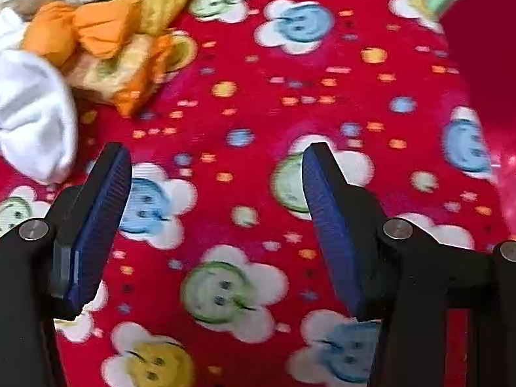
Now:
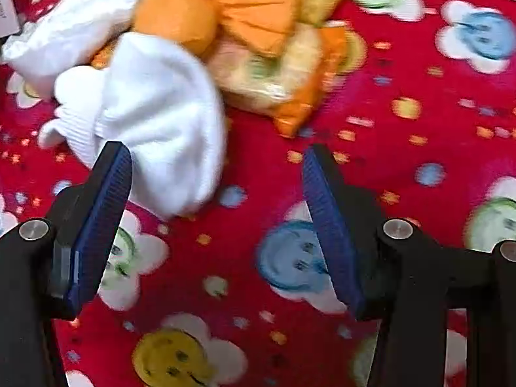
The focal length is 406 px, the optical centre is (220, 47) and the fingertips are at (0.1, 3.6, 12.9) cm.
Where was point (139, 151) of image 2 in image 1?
[17, 132]
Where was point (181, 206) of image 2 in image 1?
[49, 170]
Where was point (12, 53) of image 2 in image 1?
out of view
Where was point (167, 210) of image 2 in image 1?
[43, 175]
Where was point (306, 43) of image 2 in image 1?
[139, 48]
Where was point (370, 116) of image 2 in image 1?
[194, 98]
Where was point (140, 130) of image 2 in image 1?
[16, 117]
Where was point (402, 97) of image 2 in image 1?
[221, 81]
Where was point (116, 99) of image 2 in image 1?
out of view
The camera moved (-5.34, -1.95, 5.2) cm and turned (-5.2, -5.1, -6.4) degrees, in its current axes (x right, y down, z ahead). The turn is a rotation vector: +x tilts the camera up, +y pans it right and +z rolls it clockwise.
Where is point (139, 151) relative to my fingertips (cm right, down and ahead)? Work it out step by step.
Match in image 1: (17, 132)
Lens distortion: too large to triangulate
Depth ≈ 12.1 cm
Right of the camera = (x - centre x) × depth / focal length = (139 - 220) × 12.1 / 406 = -2.4 cm
Down from the camera = (y - centre y) × depth / focal length = (151 - 47) × 12.1 / 406 = 3.1 cm
Offset = (right, down, depth) - fingertips = (-2.4, 3.1, 12.1) - (0.1, 3.6, 12.9) = (-2.5, -0.5, -0.8) cm
Between the fingers? maybe
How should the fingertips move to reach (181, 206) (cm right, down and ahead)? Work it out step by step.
Match in image 1: (49, 170)
Lens distortion: too large to triangulate
Depth ≈ 12.4 cm
Right of the camera ≈ -1.3 cm
Down from the camera ≈ 5.2 cm
Offset = (right, down, depth) - fingertips = (-1.3, 5.2, 12.4) - (0.1, 3.6, 12.9) = (-1.4, 1.6, -0.5) cm
Between the fingers? maybe
